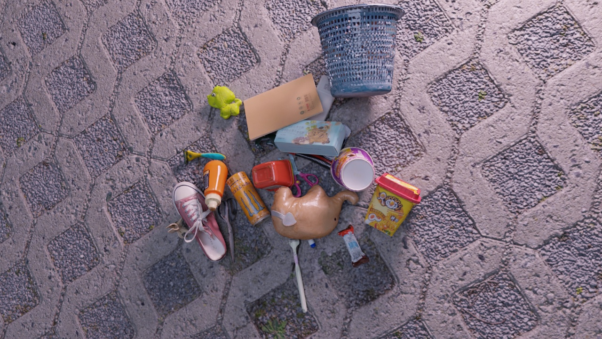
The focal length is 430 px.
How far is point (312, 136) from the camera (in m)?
1.083
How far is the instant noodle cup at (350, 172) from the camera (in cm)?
106.7
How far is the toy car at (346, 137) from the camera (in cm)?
112.9
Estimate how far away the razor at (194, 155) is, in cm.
121.3
